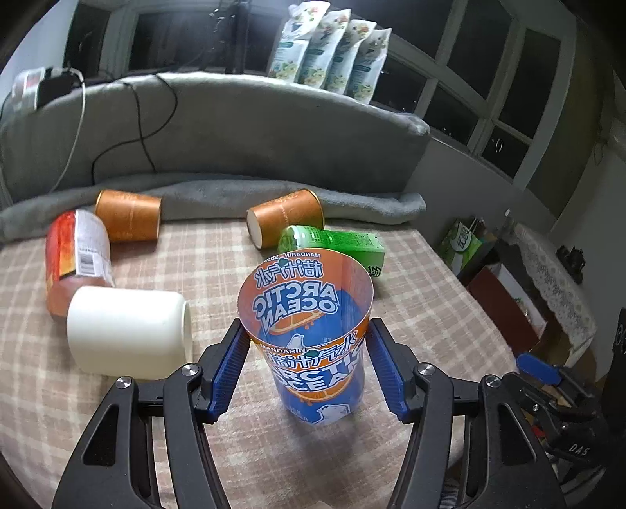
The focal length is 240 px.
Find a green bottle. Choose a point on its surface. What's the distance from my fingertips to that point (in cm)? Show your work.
Where the fingertips would meet: pixel (308, 323), depth ≈ 13.1 cm
Green bottle: pixel (364, 248), depth ≈ 27.4 cm
Forward = object depth - fingertip depth = 27.4 - 13.1 = 14.3 cm
Right of the fingertips ≈ 6.4 cm
Down from the fingertips ≈ -4.9 cm
Distance = √(forward² + right² + down²) = √(14.3² + 6.4² + (-4.9)²) = 16.4 cm
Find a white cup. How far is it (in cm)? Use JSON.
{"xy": [120, 331], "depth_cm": 12.1}
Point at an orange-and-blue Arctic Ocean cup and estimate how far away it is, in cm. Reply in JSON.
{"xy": [305, 303], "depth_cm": 14.6}
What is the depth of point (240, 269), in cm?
28.1
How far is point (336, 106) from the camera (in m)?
0.318
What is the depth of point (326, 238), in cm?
26.2
